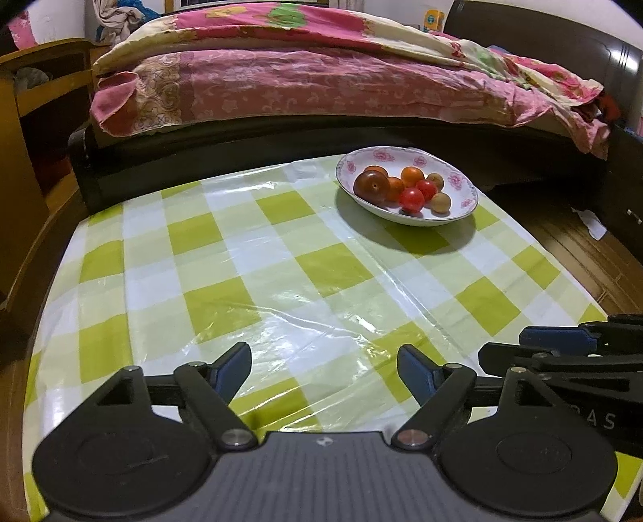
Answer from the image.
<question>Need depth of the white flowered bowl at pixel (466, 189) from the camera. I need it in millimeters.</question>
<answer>About 347 mm</answer>
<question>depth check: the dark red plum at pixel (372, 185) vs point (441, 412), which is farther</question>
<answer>The dark red plum at pixel (372, 185)</answer>
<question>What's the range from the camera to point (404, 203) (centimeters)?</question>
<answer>About 32.3 cm</answer>
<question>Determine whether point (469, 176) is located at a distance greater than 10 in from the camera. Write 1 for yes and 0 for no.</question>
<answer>1</answer>
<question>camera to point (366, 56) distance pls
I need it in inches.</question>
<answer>About 14.7 in</answer>
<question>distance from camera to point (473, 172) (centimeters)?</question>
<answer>About 57.9 cm</answer>
